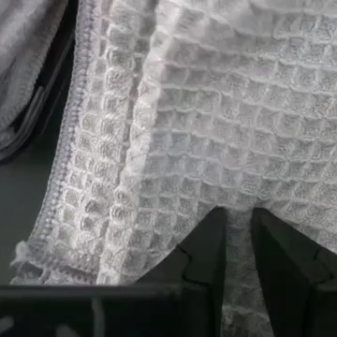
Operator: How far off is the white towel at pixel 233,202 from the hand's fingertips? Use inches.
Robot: It measures 0.4 inches.
